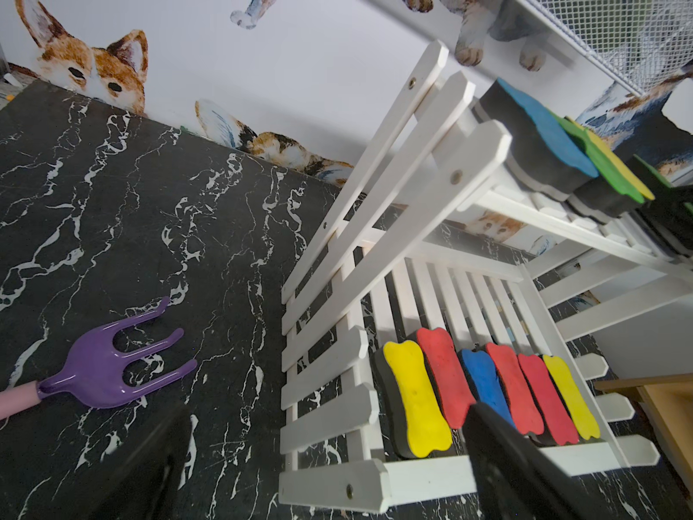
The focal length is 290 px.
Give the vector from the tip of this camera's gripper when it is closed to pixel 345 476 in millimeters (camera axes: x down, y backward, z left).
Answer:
(75, -84, -5)

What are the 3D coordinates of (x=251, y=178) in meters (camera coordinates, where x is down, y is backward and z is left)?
(-0.124, -0.459, 0.155)

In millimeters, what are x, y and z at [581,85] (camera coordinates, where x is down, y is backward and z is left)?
(-261, -480, -371)

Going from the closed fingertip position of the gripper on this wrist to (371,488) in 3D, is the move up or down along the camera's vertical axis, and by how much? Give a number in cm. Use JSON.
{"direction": "down", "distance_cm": 6.6}

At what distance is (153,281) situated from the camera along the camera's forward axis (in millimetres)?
308

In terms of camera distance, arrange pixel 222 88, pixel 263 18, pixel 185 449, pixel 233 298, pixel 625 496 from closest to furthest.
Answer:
pixel 185 449, pixel 233 298, pixel 263 18, pixel 222 88, pixel 625 496

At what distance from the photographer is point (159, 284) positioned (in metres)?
0.310

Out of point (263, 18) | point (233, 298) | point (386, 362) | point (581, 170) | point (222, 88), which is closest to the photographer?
point (581, 170)

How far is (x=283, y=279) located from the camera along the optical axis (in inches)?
15.28

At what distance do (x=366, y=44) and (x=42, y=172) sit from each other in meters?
0.429

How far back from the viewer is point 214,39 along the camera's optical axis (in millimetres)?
376

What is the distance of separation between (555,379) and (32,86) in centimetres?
71.0

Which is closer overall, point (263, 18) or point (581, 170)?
point (581, 170)

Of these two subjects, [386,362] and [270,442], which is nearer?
[386,362]

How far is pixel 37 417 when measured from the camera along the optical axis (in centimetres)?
21.5

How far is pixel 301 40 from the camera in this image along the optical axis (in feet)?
1.277

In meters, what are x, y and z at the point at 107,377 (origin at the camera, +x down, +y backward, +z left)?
(0.095, -0.241, 0.207)

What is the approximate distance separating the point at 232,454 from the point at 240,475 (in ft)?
0.056

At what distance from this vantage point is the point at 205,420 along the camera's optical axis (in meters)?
0.268

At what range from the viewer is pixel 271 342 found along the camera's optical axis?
337 millimetres

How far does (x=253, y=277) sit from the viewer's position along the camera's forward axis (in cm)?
36.9

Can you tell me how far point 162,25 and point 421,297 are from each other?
45.2 cm

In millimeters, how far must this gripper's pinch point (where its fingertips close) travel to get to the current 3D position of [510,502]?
53

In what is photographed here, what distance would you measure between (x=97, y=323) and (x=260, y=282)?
16.7 centimetres

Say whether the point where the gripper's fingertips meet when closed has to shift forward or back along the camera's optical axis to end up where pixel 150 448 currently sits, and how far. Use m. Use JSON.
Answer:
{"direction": "back", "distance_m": 0.024}

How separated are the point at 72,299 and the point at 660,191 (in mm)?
503

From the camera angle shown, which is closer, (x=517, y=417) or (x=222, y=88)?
(x=517, y=417)
